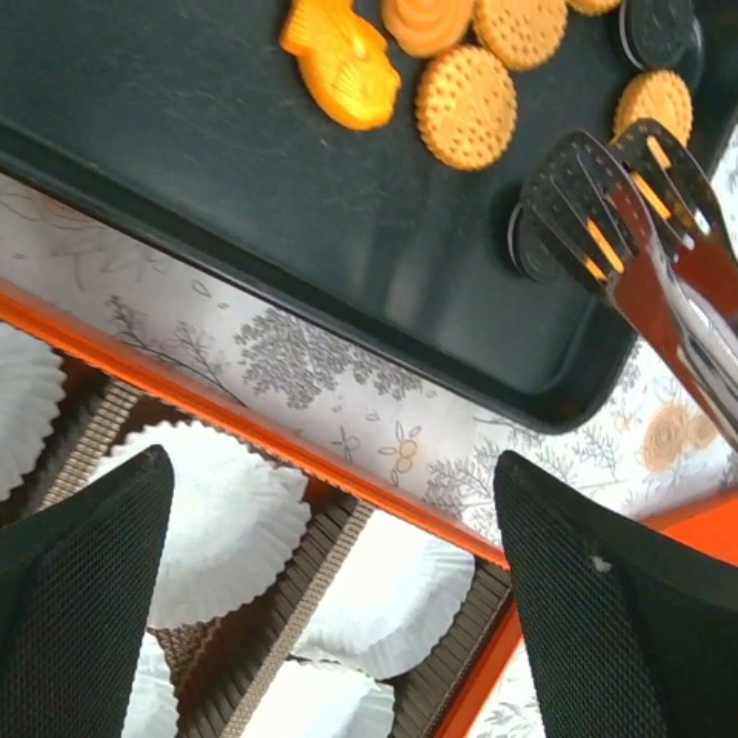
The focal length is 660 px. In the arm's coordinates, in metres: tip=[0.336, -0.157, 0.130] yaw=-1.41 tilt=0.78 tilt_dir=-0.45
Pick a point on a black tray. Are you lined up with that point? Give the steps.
Black tray: pixel (131, 100)
Going straight down, the gripper lands at: (180, 352)
Error right in the image ≈ -0.012 m
Error up in the image ≈ 0.090 m
Image right, in the arm's axes = (cos(yaw), sin(yaw)) = (cos(-1.41), sin(-1.41)) = (0.160, -0.987)
Image up, in the arm's axes = (-sin(yaw), cos(yaw)) = (0.987, 0.160)
Move = error right * image right + error up * image up = -0.012 * (0.160, -0.987) + 0.090 * (0.987, 0.160) = (0.087, 0.026) m
New position = tip + move = (0.336, -0.157) + (0.087, 0.026) = (0.423, -0.131) m
Distance to move = sqrt(0.087^2 + 0.026^2) = 0.091 m
Lined up (within 0.02 m)? 0.091 >= 0.02, so no
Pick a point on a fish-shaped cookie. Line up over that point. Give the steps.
Fish-shaped cookie: pixel (334, 42)
Going straight down, the gripper lands at: (180, 352)
Error right in the image ≈ 0.057 m
Error up in the image ≈ 0.111 m
Image right, in the arm's axes = (cos(yaw), sin(yaw)) = (cos(-1.41), sin(-1.41)) = (0.160, -0.987)
Image up, in the arm's axes = (-sin(yaw), cos(yaw)) = (0.987, 0.160)
Move = error right * image right + error up * image up = 0.057 * (0.160, -0.987) + 0.111 * (0.987, 0.160) = (0.119, -0.038) m
New position = tip + move = (0.336, -0.157) + (0.119, -0.038) = (0.455, -0.195) m
Distance to move = sqrt(0.119^2 + (-0.038)^2) = 0.125 m
Lined up before the move (within 0.02 m)? 0.125 >= 0.02, so no
